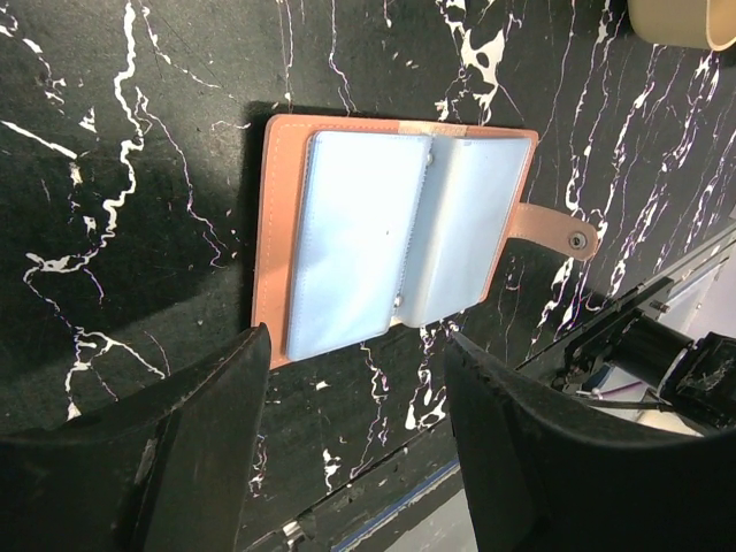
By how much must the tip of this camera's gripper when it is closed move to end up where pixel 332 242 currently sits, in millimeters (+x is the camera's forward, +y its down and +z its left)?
(26, -33, 9)

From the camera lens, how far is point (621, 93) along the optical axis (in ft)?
0.911

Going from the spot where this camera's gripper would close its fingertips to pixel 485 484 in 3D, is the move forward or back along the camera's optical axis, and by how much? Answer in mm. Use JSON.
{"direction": "back", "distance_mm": 52}

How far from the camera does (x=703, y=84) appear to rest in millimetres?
342

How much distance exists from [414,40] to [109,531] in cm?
17.6

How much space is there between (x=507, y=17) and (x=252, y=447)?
199mm

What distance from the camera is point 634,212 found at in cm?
37.3

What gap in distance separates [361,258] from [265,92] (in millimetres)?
74

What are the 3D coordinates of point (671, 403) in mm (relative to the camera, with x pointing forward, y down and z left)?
(418, 116, -292)

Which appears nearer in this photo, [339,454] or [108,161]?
[108,161]

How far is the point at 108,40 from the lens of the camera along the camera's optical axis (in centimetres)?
11.6

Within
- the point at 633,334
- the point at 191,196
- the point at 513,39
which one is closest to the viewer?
the point at 191,196

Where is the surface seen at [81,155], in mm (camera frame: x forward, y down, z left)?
(124, -34, 77)

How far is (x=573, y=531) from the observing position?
0.063 m

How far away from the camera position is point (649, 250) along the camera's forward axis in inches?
17.19

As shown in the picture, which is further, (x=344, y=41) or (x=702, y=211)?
(x=702, y=211)

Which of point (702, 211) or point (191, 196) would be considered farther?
point (702, 211)

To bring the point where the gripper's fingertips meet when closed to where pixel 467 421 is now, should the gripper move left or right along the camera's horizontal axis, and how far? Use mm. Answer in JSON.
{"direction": "right", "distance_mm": 29}

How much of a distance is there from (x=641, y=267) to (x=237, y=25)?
17.73 inches

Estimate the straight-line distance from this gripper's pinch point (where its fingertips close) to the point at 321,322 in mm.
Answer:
44

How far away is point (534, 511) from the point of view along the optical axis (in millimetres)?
71

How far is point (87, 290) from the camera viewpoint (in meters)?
0.141

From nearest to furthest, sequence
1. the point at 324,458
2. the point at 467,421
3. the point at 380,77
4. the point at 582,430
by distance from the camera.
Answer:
the point at 582,430 < the point at 467,421 < the point at 380,77 < the point at 324,458

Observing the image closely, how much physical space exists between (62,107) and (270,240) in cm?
7.1

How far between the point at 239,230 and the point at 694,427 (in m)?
0.454

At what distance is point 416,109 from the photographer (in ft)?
0.616

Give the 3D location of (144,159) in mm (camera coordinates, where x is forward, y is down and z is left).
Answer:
(134, -36, 64)
